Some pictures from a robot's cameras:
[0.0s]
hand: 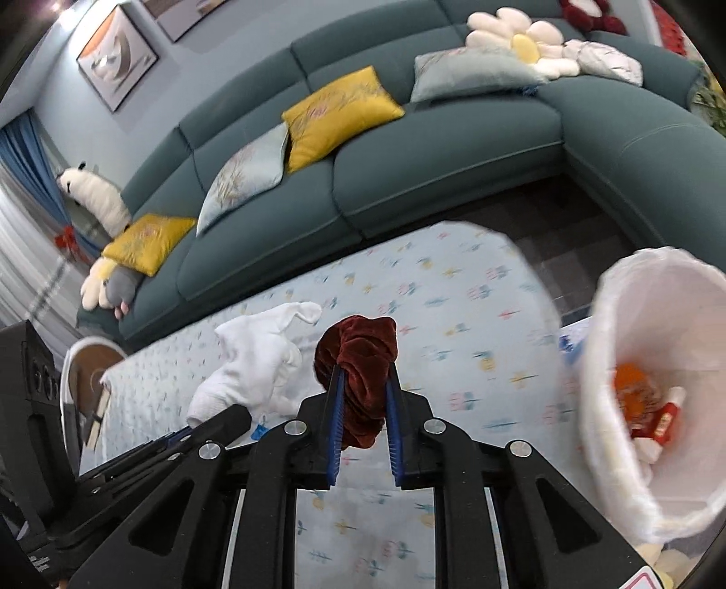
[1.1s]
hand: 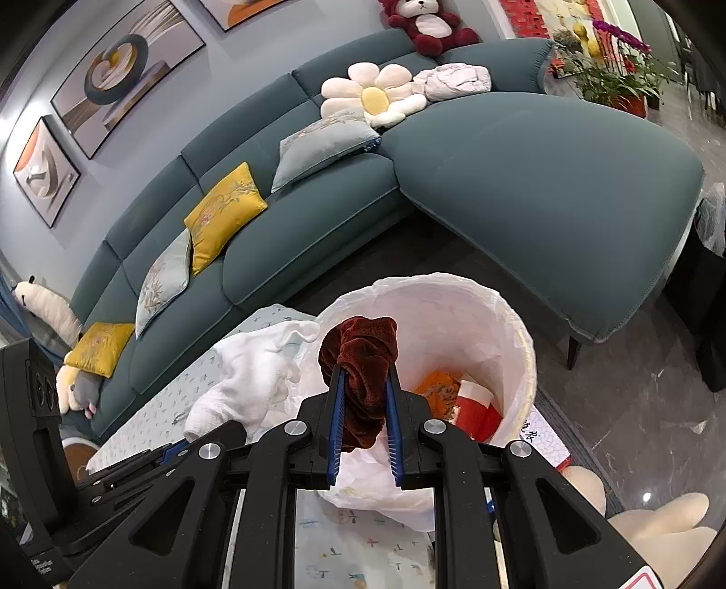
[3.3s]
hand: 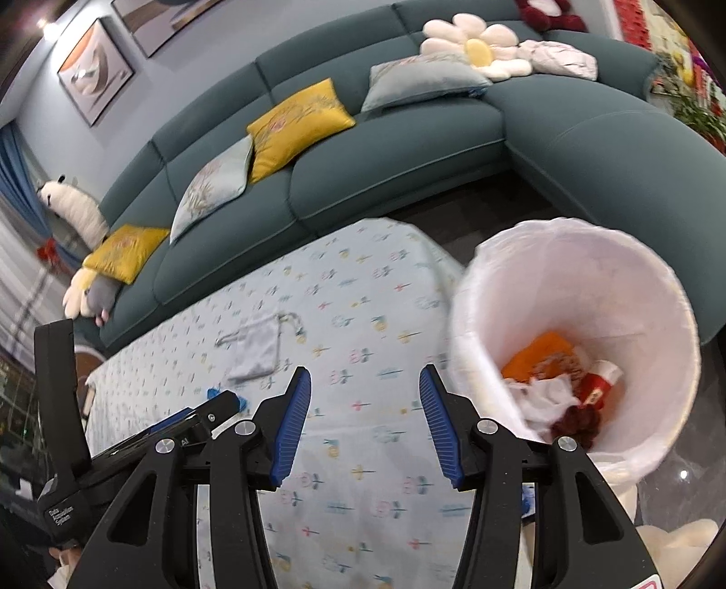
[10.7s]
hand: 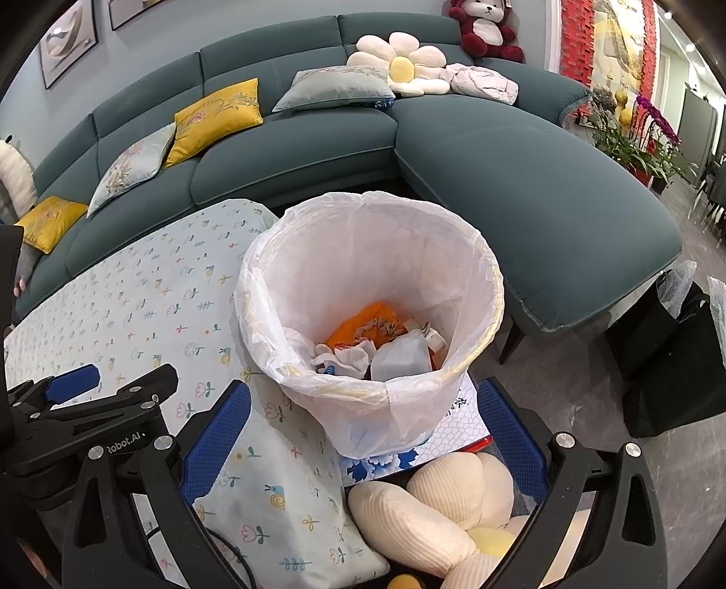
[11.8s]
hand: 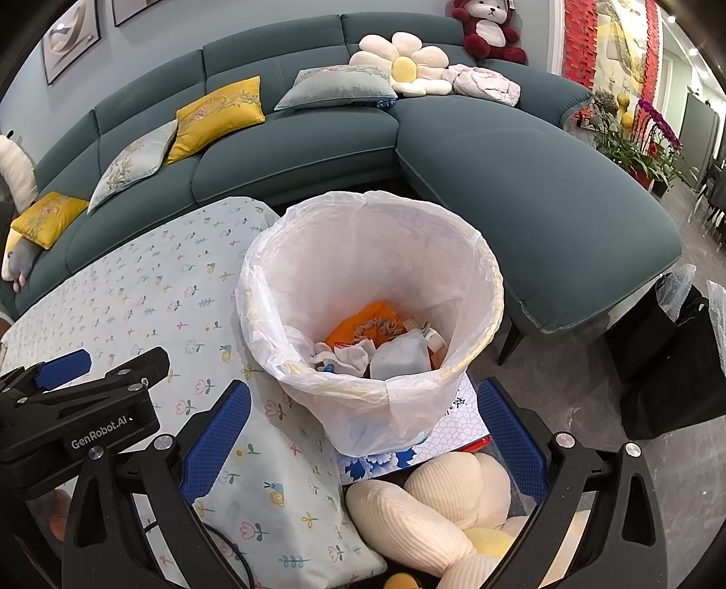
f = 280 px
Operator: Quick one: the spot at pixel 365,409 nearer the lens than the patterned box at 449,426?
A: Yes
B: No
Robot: A
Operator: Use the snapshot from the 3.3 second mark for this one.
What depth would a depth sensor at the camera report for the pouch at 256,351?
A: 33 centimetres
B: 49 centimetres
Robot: A
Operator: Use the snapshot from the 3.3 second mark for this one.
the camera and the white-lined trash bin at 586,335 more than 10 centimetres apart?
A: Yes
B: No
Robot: A
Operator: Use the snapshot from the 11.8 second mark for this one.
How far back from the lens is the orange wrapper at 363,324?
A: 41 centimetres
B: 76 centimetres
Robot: A
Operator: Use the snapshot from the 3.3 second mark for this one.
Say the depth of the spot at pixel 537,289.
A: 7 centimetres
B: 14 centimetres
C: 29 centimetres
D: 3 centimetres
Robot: C
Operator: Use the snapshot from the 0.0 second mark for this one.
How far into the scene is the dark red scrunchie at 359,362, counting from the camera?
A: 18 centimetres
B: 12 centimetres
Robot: B
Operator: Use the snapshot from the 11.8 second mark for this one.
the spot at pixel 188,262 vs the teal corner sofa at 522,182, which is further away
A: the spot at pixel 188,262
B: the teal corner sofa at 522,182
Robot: B
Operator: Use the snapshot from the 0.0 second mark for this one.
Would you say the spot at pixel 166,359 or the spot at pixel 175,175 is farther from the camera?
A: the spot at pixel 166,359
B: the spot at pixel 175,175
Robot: B
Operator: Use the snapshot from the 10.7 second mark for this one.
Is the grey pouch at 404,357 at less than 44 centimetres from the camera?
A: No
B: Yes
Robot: B
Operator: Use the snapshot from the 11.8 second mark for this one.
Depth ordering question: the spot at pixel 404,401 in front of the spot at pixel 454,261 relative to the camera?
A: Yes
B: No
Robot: A
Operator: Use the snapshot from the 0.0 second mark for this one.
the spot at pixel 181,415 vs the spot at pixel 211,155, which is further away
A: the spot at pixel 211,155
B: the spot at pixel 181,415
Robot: A
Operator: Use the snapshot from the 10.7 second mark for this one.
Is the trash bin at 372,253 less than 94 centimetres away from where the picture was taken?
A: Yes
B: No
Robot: A
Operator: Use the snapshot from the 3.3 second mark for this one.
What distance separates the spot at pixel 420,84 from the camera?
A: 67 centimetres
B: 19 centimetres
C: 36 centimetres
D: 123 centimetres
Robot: A
